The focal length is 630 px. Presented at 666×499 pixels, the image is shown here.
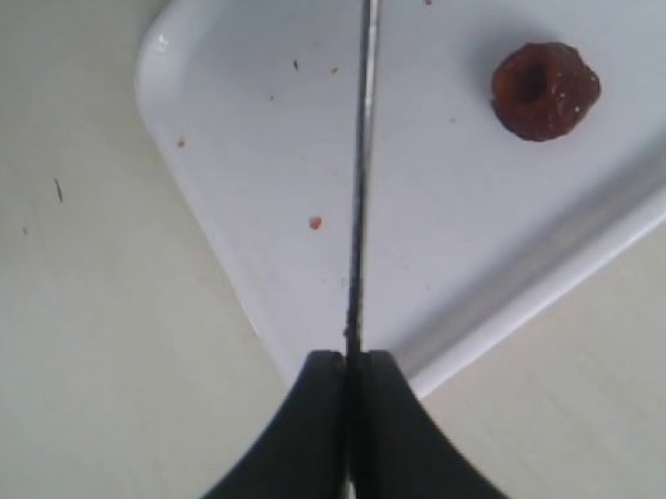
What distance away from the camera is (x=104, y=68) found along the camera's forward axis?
0.307 meters

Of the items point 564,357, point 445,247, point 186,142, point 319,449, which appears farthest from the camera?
point 186,142

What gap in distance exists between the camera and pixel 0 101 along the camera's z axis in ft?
1.164

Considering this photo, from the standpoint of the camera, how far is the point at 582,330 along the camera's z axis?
0.583ft

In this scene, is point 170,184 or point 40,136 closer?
point 170,184

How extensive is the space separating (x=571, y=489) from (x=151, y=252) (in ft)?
0.617

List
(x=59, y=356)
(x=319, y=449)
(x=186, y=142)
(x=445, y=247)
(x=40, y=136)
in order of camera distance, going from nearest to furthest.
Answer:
(x=319, y=449) < (x=445, y=247) < (x=186, y=142) < (x=59, y=356) < (x=40, y=136)

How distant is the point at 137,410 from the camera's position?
275 mm

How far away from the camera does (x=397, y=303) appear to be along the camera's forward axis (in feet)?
0.686

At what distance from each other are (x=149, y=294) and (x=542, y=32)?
7.42 inches

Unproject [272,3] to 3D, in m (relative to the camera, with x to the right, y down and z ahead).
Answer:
(-0.024, -0.098, 0.247)

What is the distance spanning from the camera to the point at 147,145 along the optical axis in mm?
285

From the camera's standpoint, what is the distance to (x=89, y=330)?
297mm

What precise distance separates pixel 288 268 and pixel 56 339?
0.142 meters

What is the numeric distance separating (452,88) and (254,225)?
0.092m

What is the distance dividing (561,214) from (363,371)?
0.101 m

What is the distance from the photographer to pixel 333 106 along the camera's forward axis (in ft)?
0.748

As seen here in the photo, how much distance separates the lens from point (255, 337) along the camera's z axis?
0.243 meters

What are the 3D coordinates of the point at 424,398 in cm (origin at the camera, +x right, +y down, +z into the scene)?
(2.9, 4.7, 20.3)

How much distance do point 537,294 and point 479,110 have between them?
0.061 m

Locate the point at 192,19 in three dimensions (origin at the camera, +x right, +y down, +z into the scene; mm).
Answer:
(-59, -98, 266)

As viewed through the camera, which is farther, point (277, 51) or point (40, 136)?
point (40, 136)

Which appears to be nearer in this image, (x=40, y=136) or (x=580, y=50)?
(x=580, y=50)
